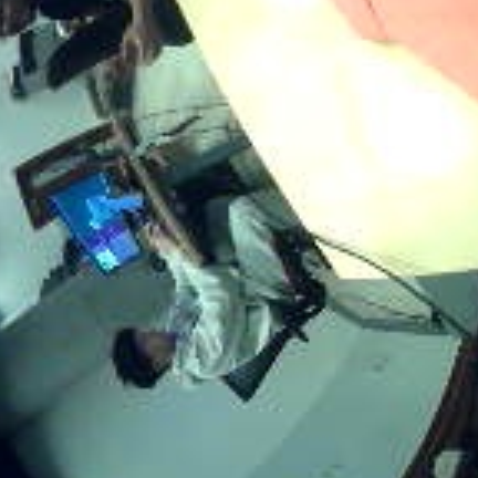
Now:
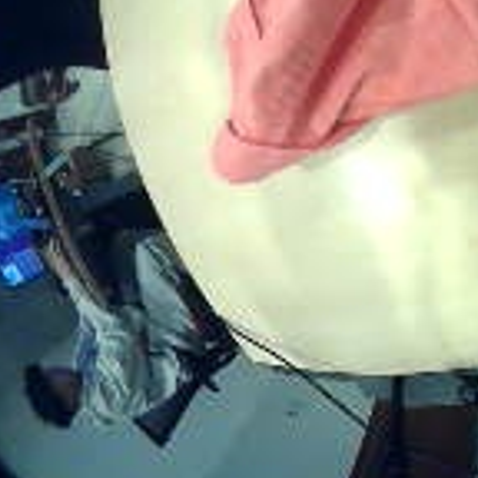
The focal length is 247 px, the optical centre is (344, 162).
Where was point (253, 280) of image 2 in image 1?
[343, 176]
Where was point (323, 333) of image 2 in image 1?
[412, 222]
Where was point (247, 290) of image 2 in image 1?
[338, 190]
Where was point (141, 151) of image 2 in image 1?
[231, 88]
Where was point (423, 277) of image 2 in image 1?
out of view
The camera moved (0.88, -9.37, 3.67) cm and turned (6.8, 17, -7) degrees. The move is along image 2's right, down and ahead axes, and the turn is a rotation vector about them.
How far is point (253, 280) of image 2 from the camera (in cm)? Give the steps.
Match in image 1: (343, 176)
Lens distortion: too large to triangulate
Depth ≈ 27.9 cm
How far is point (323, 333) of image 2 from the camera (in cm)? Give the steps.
Match in image 1: (412, 222)
Lens distortion: too large to triangulate
Depth ≈ 27.0 cm
